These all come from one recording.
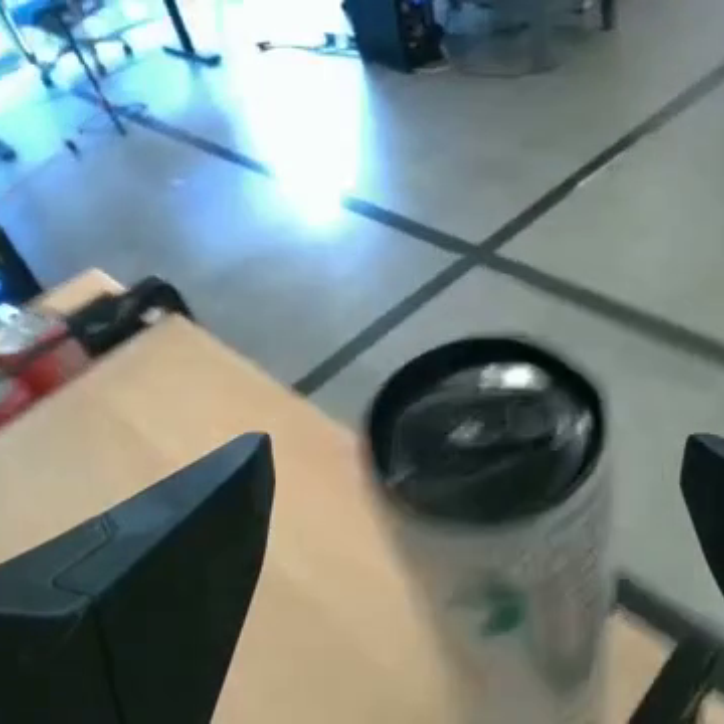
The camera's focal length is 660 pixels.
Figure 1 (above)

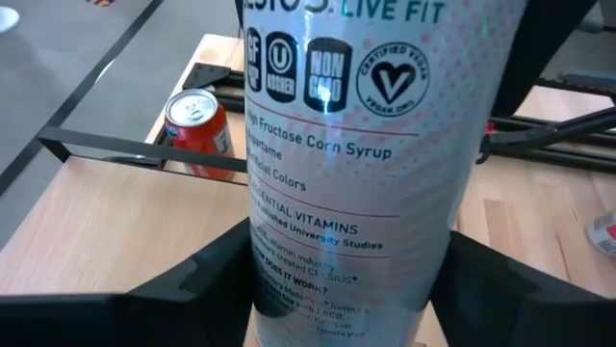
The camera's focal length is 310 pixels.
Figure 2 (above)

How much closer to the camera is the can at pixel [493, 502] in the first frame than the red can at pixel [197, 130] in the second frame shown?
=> 7.4 inches
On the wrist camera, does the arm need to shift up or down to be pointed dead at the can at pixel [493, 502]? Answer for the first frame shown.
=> Down
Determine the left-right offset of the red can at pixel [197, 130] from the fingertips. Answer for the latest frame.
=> Left: 5.0 inches
